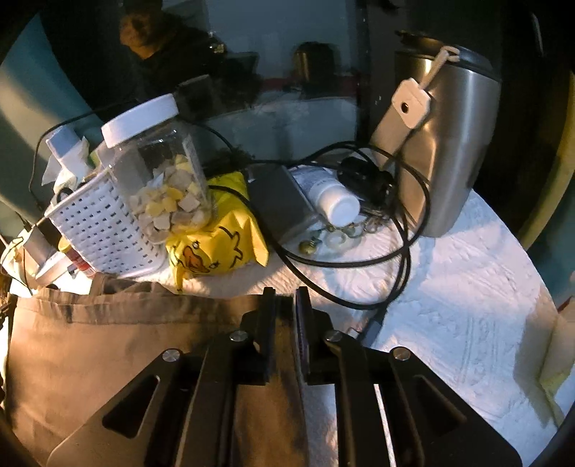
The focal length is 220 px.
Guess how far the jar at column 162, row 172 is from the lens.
14.2 centimetres.

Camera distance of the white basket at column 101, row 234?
It's roughly 14.9 centimetres from the lens.

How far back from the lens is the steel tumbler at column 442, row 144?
It's 11.3 centimetres away.

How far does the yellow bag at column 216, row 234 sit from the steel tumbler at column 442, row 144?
They're about 17.6 centimetres apart.

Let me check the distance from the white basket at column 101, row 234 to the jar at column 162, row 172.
About 8.8 centimetres.

